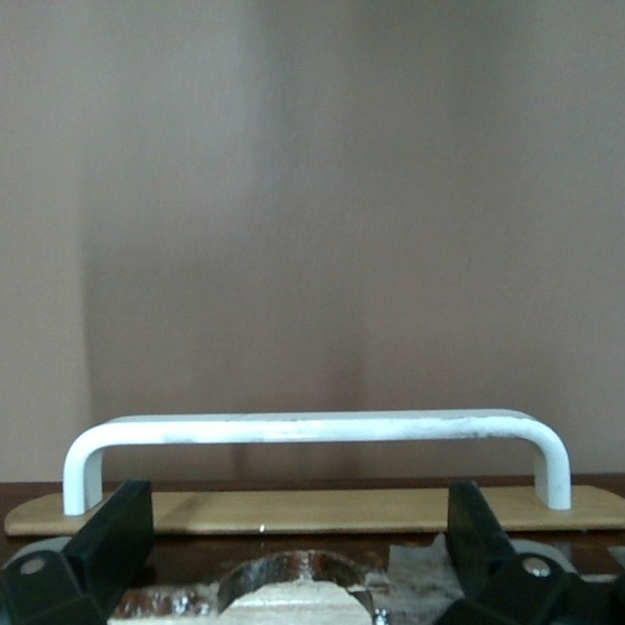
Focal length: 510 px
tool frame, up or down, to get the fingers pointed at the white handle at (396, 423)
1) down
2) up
2
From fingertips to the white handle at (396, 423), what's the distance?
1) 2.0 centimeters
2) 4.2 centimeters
2
